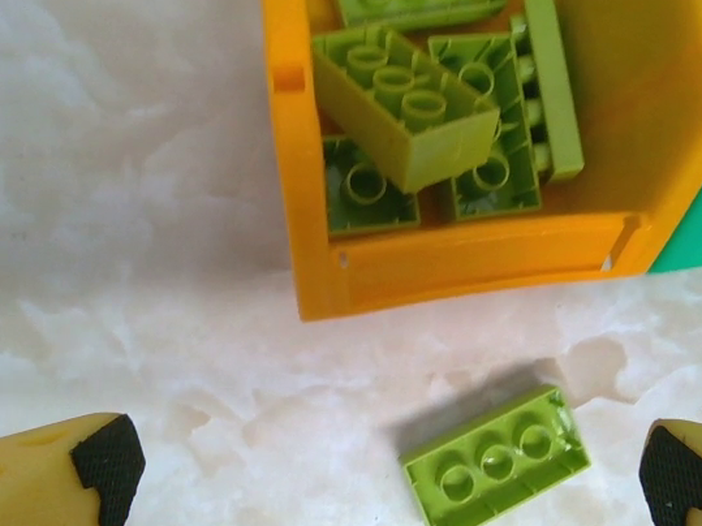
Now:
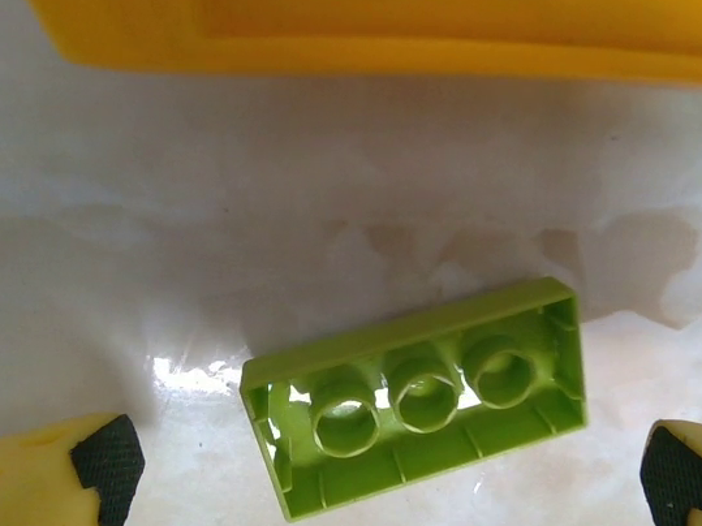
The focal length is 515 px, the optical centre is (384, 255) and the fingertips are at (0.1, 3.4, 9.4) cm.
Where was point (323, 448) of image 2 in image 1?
[448, 499]
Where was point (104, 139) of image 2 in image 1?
[319, 354]
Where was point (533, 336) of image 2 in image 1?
[547, 418]
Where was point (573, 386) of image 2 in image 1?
[576, 442]
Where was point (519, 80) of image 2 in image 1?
[503, 289]
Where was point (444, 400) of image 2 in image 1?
[507, 463]
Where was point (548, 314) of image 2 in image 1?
[552, 403]
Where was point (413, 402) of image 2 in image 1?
[490, 467]
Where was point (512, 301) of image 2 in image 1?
[531, 397]
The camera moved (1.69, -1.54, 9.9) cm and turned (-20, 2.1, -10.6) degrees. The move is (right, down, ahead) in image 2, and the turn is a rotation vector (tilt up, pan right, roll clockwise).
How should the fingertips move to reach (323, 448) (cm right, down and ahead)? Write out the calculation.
Same point in image 1: (448, 499)
Lens distortion: small
Corrected for the turn = (448, 499) rotated by (20, -2.1, 10.6) degrees = (398, 309)
Disparity in y = 309 - 448 = -139 px
Pixels from centre = 309 - 255 = 54 px
Depth = (focal length · move down - pixels from centre · move ahead) / disparity = (515 · (-1.54) - 54 · 9.9) / (-139) = (-793.1 - 534.6) / (-139) = -1327.7 / (-139) = 9.6 cm
Right of the camera = (x - centre x) · depth / focal length = (323 - 384) · 9.6 / 515 = -1.1 cm
Down from the camera = (y - centre y) · depth / focal length = (448 - 255) · 9.6 / 515 = 3.6 cm
From the fingertips = (right, down, depth) - fingertips = (-1.1, 3.6, 9.6) - (0.1, 3.4, 9.4) = (-1.2, 0.2, 0.2) cm
Between the fingers? yes
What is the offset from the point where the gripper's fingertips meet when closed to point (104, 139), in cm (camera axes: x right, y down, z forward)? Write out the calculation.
Same point in image 1: (319, 354)
Lens distortion: small
Corrected for the turn = (319, 354) rotated by (20, -2.1, 10.6) degrees = (299, 158)
Disparity in x = 299 - 104 = 195 px
Pixels from centre = 299 - 384 = -85 px
Depth = (focal length · move right - pixels from centre · move ahead) / disparity = (515 · 1.69 - (-85) · 9.9) / 195 = (870.35 - (-841.5)) / 195 = 1711.85 / 195 = 8.8 cm
Right of the camera = (x - centre x) · depth / focal length = (104 - 384) · 8.8 / 515 = -4.8 cm
Down from the camera = (y - centre y) · depth / focal length = (139 - 255) · 8.8 / 515 = -2.0 cm
From the fingertips = (right, down, depth) - fingertips = (-4.8, -2.0, 8.8) - (0.1, 3.4, 9.4) = (-4.9, -5.4, -0.6) cm
Between the fingers? no
